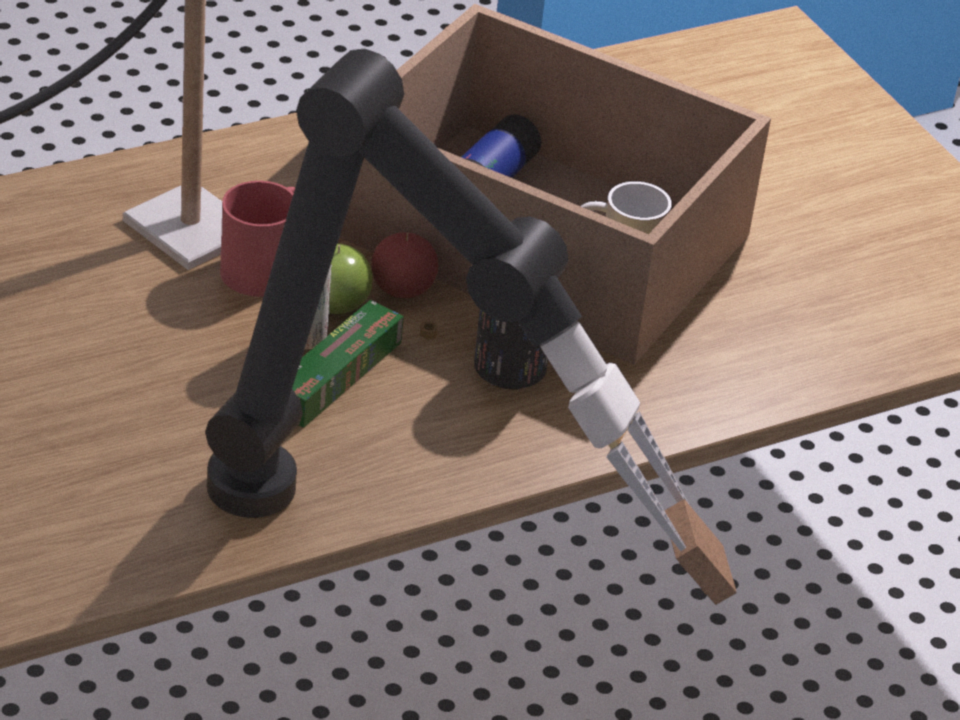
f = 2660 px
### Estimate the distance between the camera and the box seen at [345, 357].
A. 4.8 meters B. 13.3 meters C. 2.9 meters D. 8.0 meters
C. 2.9 meters

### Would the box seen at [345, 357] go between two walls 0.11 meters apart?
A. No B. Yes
B. Yes

